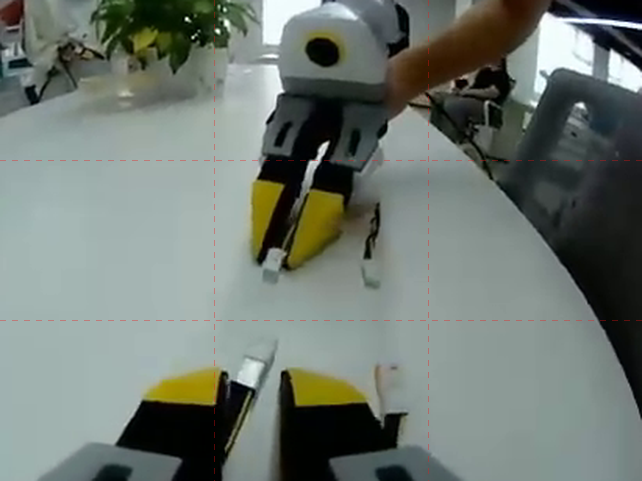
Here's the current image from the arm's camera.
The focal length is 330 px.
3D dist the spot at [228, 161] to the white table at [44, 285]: 0.23 m.
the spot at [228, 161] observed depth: 0.33 m.
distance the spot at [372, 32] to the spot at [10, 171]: 0.44 m.
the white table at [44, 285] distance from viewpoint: 0.14 m.
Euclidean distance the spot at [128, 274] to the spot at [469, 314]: 0.20 m.
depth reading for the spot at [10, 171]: 0.27 m.
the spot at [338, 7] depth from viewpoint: 0.18 m.
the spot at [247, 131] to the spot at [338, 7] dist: 0.27 m.
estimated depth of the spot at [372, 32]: 0.18 m.
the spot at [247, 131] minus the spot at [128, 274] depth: 0.26 m.
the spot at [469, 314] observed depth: 0.17 m.
